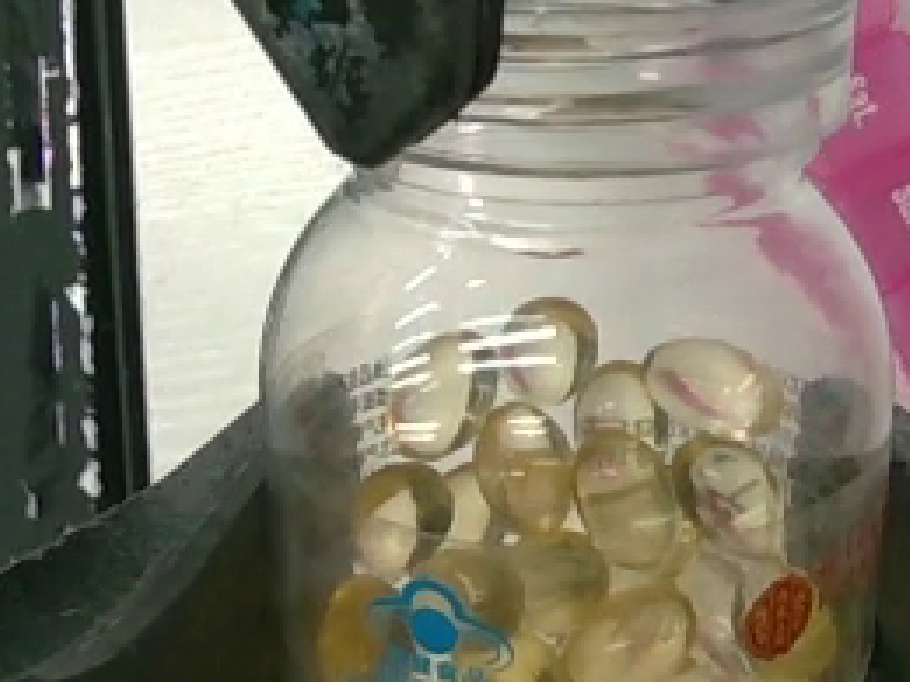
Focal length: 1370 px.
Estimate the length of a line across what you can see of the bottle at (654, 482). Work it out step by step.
True size ≈ 4.7 cm
Edge pixels: (274, 482), (883, 482)
Apparent size = 883 − 274 = 609 px
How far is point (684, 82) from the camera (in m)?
0.092
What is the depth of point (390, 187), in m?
0.101
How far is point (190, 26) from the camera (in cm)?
38.2
